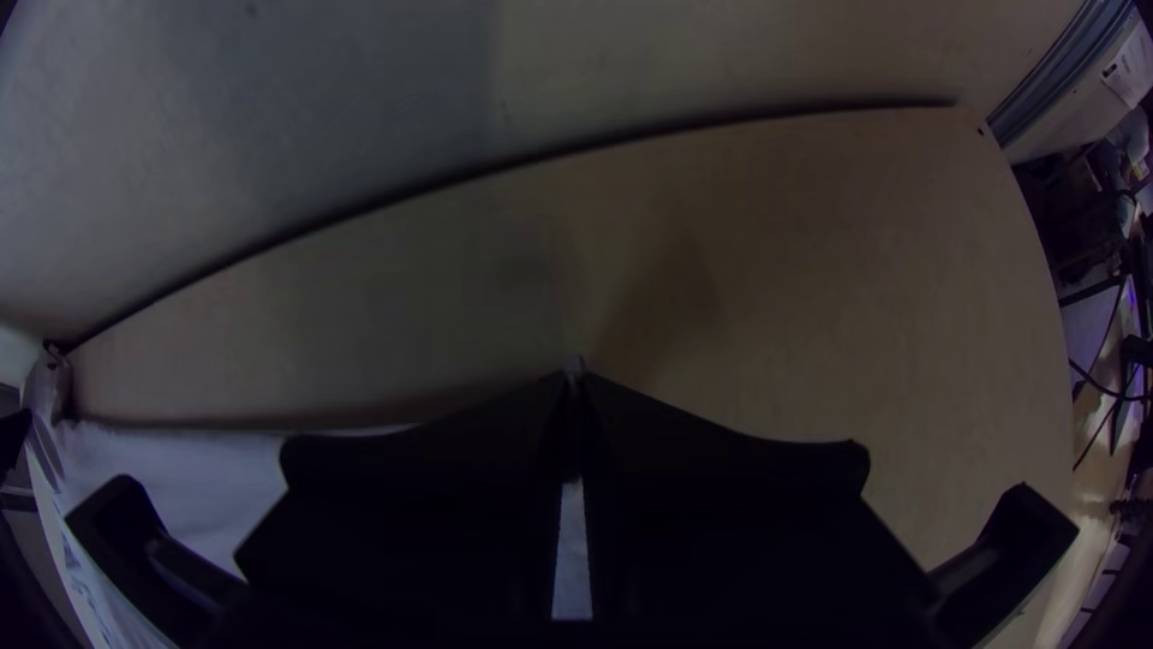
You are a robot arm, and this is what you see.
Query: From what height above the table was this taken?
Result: 127 mm
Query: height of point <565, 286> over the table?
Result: 0 mm
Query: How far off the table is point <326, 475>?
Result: 85 mm
